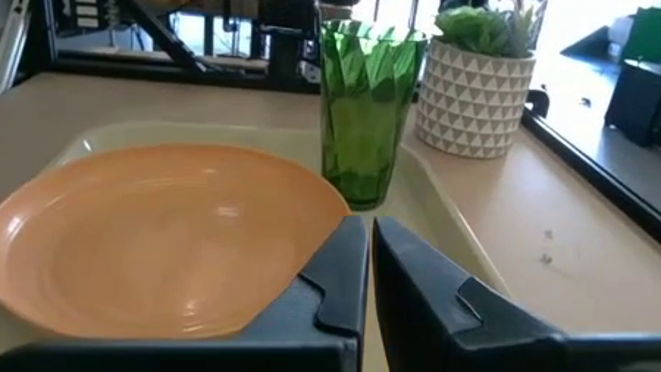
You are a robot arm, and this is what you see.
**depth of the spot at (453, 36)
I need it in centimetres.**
56.5 centimetres

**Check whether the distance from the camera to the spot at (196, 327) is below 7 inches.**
no

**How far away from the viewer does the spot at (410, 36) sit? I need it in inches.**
15.9 inches

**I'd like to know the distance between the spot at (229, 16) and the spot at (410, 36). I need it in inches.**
56.0 inches

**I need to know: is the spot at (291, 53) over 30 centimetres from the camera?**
yes

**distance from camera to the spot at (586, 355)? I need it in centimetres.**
3.7 centimetres

